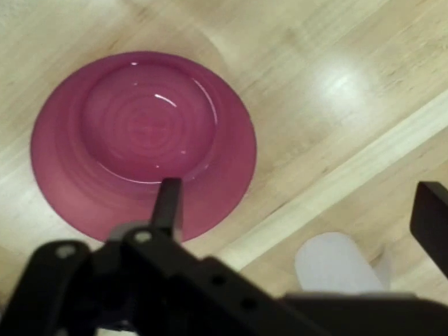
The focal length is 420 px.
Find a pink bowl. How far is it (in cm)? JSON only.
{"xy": [143, 118], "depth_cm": 26.3}
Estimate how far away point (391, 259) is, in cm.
34.9
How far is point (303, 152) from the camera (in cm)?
29.1
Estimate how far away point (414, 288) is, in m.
0.369
